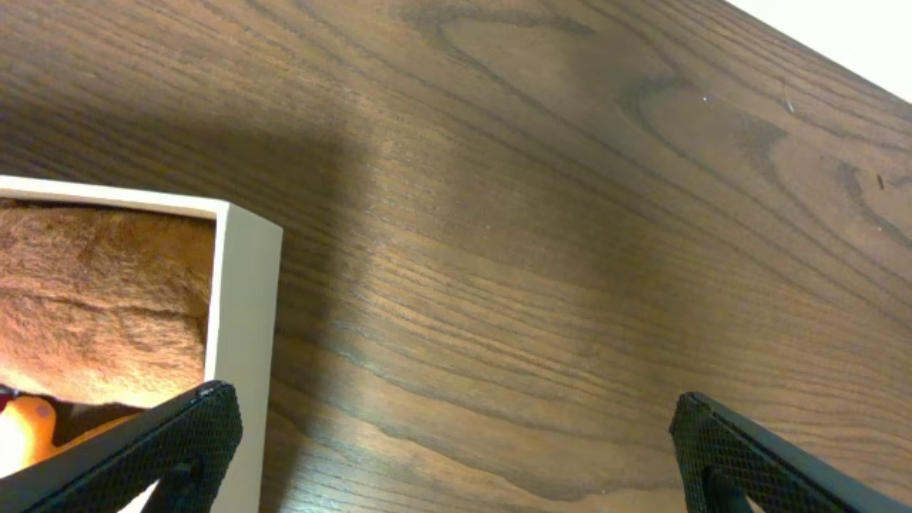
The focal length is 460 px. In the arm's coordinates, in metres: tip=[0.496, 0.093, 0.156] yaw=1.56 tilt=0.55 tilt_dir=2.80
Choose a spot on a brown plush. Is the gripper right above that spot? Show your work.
Brown plush: pixel (106, 268)
Where the gripper would land: (393, 344)
Offset right in the image ≈ -0.108 m
Offset up in the image ≈ 0.035 m
Image right, in the arm's axes = (cos(yaw), sin(yaw)) = (cos(1.56), sin(1.56)) = (0.011, 1.000)
Image up, in the arm's axes = (-sin(yaw), cos(yaw)) = (-1.000, 0.011)
Move = offset right * image right + offset up * image up = -0.108 * (0.011, 1.000) + 0.035 * (-1.000, 0.011) = (-0.036, -0.108) m
Target = tip + move = (0.496, 0.093) + (-0.036, -0.108) = (0.460, -0.015) m
Distance to move = sqrt((-0.036)^2 + (-0.108)^2) = 0.114 m
Lined up (within 0.02 m)? 0.114 >= 0.02, so no
